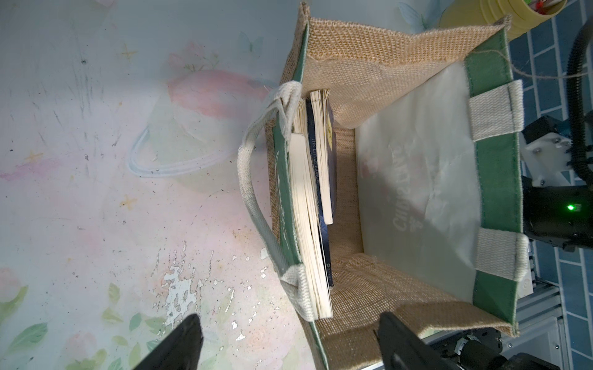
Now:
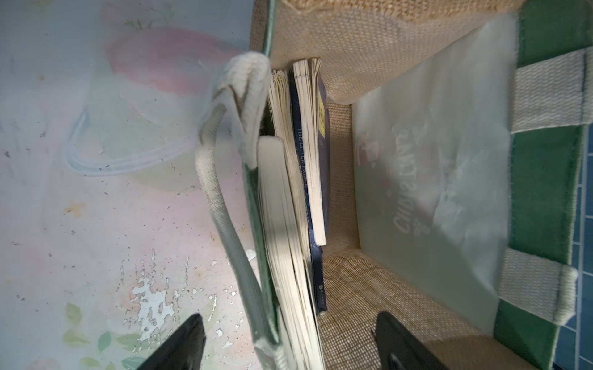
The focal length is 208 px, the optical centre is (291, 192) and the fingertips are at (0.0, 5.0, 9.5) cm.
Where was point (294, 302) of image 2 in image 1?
[309, 250]
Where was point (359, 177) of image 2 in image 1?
[362, 188]
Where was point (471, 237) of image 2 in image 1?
[454, 224]
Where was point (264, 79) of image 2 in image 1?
[298, 95]
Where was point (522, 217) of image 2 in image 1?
[489, 202]
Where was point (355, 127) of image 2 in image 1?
[358, 147]
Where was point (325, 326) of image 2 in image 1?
[332, 296]
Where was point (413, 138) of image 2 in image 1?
[405, 152]
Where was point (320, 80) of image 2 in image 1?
[329, 106]
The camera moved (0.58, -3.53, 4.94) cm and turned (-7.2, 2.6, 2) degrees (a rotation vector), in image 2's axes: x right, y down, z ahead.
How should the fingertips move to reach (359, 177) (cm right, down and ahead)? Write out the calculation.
In image 1: (362, 188)
Lens distortion: small, but non-square pixels can throw off triangulation
Depth ≈ 30.9 cm
Right of the camera = (x − centre x) × depth / focal length = (359 − 291) × 30.9 / 208 = 10.1 cm
Down from the camera = (y − centre y) × depth / focal length = (177 − 192) × 30.9 / 208 = -2.2 cm
From the fingertips = (right, down, depth) − fingertips = (10.1, -2.2, 30.9) − (0.0, 5.0, 9.5) = (10.1, -7.2, 21.4) cm
Between the fingers? no
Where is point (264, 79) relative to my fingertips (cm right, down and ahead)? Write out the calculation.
In image 1: (298, 95)
Lens distortion: small
Corrected for the turn = (298, 95) rotated by (7.2, -2.6, -2) degrees = (285, 61)
Disparity in x = 285 − 264 = 21 px
Pixels from centre = 285 − 291 = -6 px
Depth = (focal length × move right − pixels from centre × move ahead) / disparity = (208 × 0.58 − (-6) × 4.94) / 21 = (120.64 − (-29.64)) / 21 = 150.28 / 21 = 7.2 cm
Right of the camera ≈ -0.9 cm
Down from the camera ≈ -3.7 cm
From the fingertips = (right, down, depth) − fingertips = (-0.9, -3.7, 7.2) − (0.0, 5.0, 9.5) = (-0.9, -8.7, -2.3) cm
Between the fingers? no
